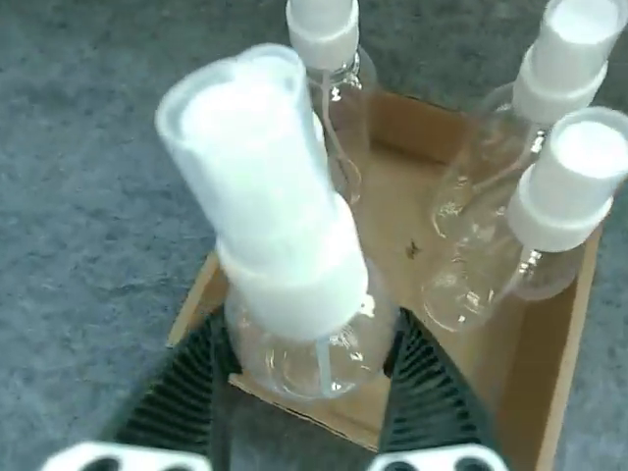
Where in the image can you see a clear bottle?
(270, 226)

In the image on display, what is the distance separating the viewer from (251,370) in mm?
106

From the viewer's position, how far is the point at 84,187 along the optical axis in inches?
9.83

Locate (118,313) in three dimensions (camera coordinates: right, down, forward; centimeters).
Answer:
(-10.5, 3.9, 22.4)

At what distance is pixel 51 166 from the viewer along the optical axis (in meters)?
0.255

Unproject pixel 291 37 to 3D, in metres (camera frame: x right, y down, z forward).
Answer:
(-0.011, -0.062, 0.139)

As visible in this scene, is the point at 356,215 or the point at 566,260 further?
the point at 356,215

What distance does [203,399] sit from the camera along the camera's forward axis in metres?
0.086

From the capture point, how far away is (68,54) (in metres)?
0.284

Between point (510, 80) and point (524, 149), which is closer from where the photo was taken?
point (524, 149)

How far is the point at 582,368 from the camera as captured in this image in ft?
0.700

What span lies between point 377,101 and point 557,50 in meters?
0.123

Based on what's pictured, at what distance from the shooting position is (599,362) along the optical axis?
0.214 metres

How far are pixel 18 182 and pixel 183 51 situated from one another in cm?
12.5

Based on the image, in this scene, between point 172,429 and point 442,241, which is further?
point 442,241

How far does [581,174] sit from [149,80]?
258 mm

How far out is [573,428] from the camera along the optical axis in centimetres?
20.4

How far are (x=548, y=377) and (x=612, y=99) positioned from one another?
182mm
